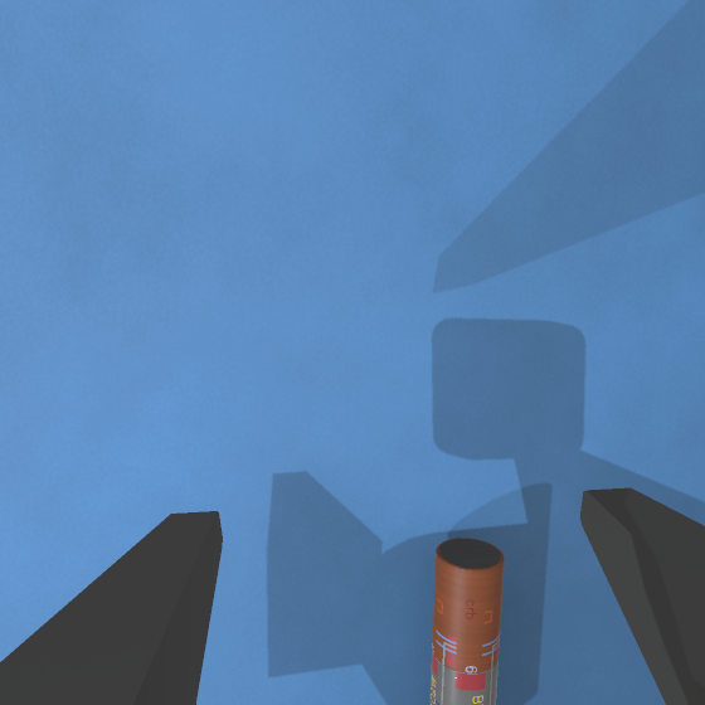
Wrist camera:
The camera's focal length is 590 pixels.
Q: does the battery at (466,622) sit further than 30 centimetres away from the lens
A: No.
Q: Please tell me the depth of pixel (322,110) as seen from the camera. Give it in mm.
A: Depth: 144 millimetres.
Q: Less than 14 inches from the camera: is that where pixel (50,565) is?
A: Yes.
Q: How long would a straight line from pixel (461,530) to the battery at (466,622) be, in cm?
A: roughly 2.5 centimetres
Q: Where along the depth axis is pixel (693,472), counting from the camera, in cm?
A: About 18.5 centimetres from the camera.
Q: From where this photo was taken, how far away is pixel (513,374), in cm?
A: Looks like 16.6 centimetres.
